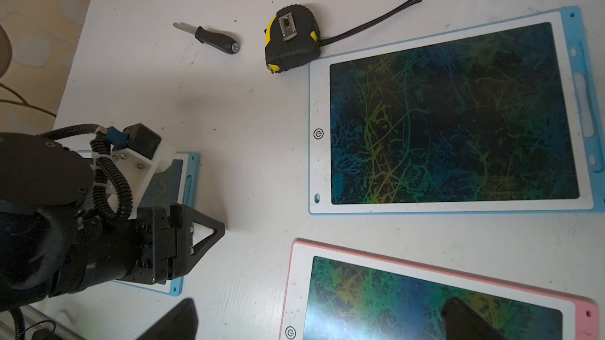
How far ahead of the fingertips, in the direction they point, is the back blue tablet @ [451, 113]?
202 millimeters.
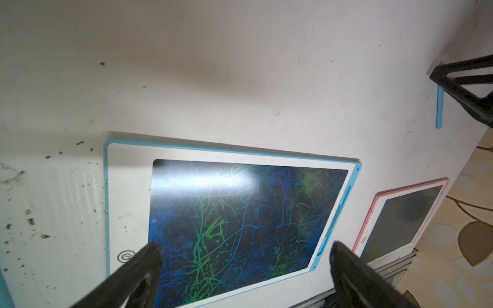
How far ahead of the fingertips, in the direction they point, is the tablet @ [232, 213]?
72 millimeters.
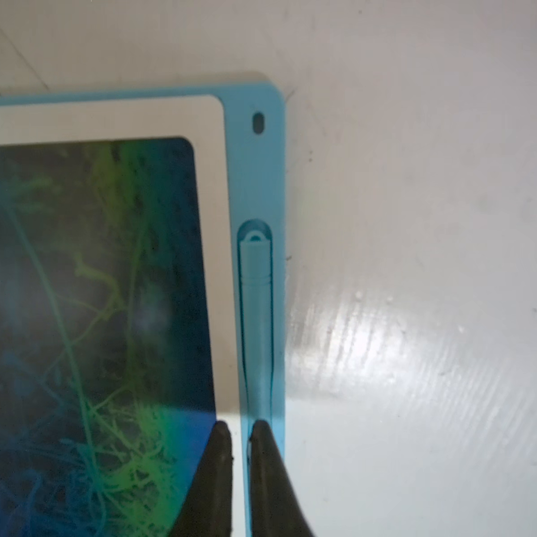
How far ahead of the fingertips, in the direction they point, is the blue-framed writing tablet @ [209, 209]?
19 millimeters.
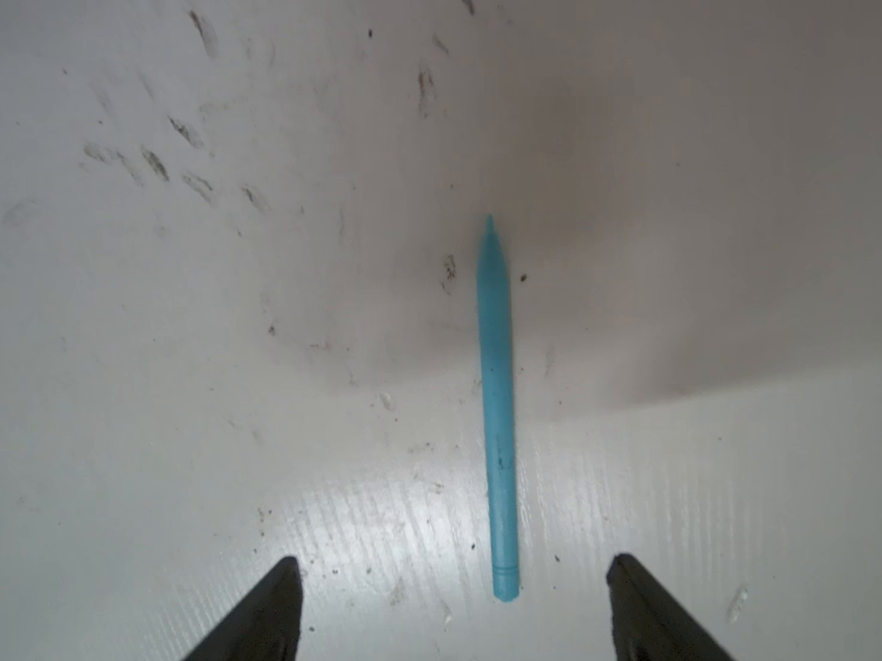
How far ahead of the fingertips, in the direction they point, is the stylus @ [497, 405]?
43 millimeters.
